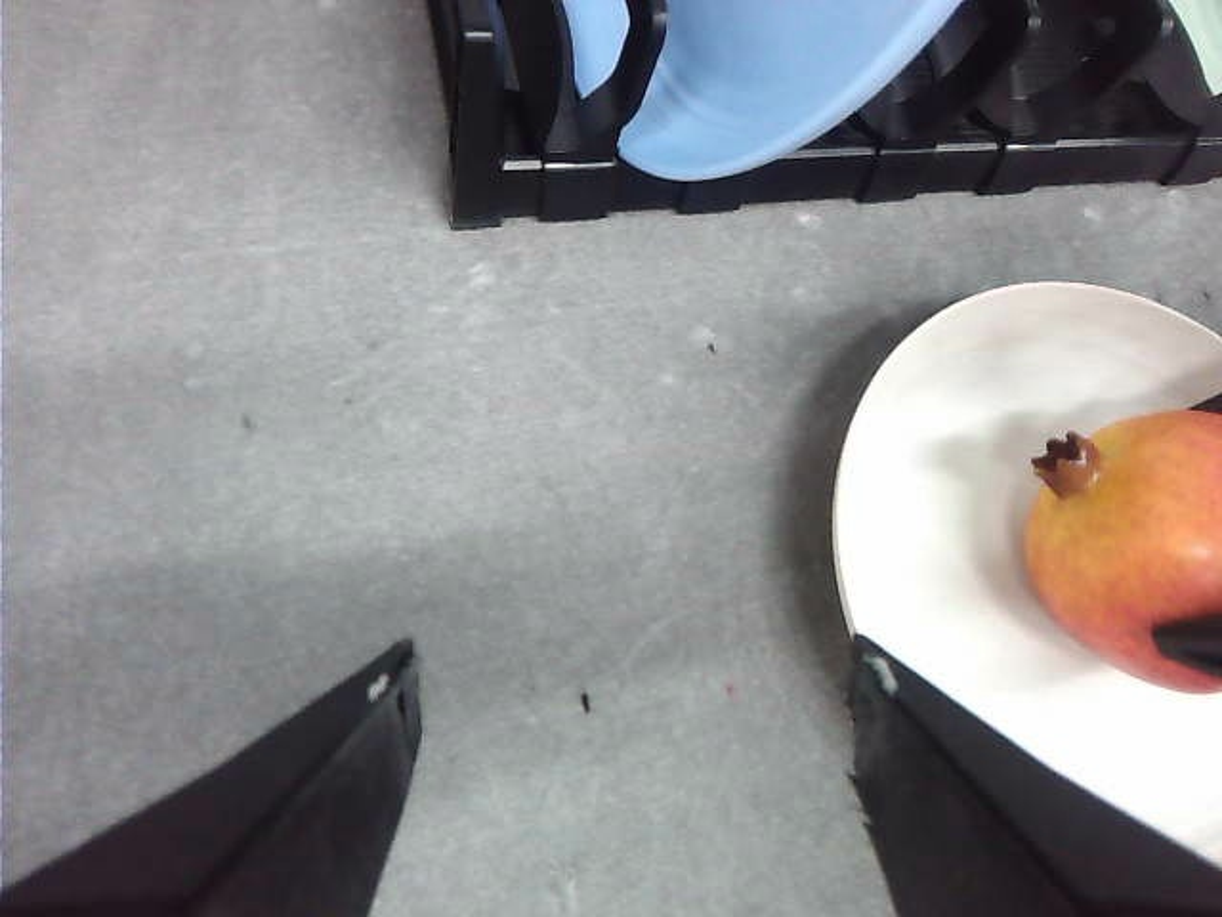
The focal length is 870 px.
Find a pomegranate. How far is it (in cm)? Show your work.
Pixel: (1137, 554)
Opposite edges: (1122, 421), (1122, 669)
Apparent size = 669 - 421 = 248 px
Actual size ≈ 6.9 cm
Distance = focal length * actual size / apparent size = 870 * 6.9 / 248 = 24.2 cm
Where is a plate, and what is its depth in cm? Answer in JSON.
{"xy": [917, 480], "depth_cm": 29.0}
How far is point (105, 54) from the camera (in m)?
0.284
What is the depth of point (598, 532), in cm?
26.5
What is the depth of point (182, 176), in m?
0.275
